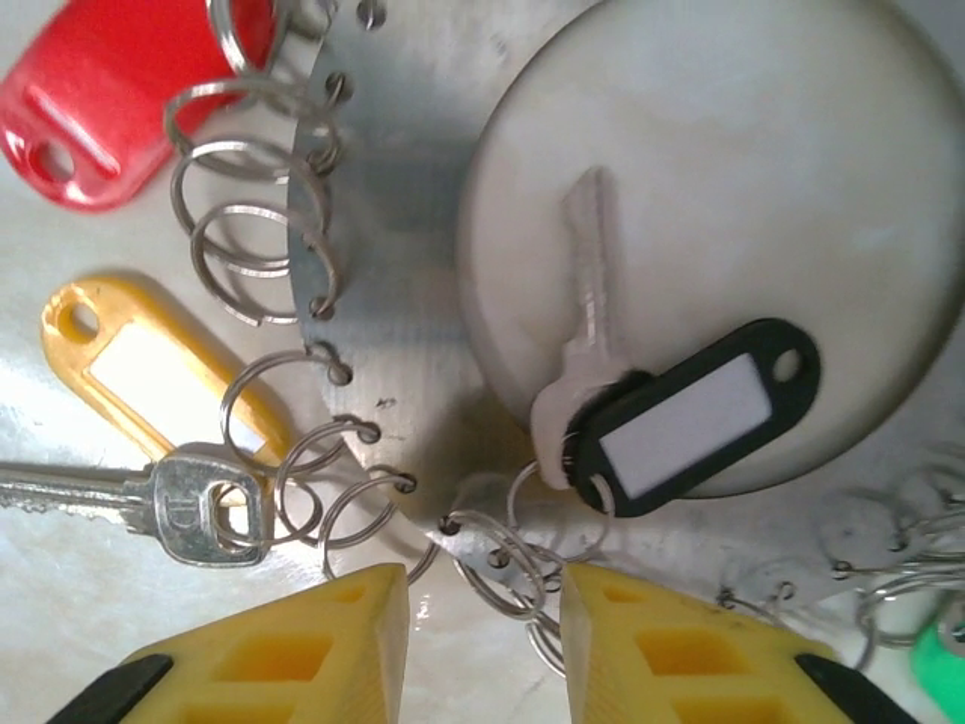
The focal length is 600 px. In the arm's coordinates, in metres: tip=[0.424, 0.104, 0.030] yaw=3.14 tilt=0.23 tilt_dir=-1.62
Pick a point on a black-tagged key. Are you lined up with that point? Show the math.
Black-tagged key: pixel (686, 415)
Spot straight below the gripper: (484, 534)
Gap right in the image ≈ 0.034 m
Gap up in the image ≈ 0.025 m
Image right, in the arm's axes = (cos(yaw), sin(yaw)) = (cos(3.14), sin(3.14)) = (-1.000, 0.002)
Image up, in the arm's axes = (-sin(yaw), cos(yaw)) = (-0.002, -1.000)
Move = gap right × image right + gap up × image up = 0.034 × (-1.000, 0.002) + 0.025 × (-0.002, -1.000) = (-0.034, -0.025) m
Goal = tip + move = (0.424, 0.104) + (-0.034, -0.025) = (0.390, 0.079) m
Distance to move = √((-0.034)² + (-0.025)²) = 0.042 m
Lined up (within 0.02 m)? 0.042 ≥ 0.02, so no
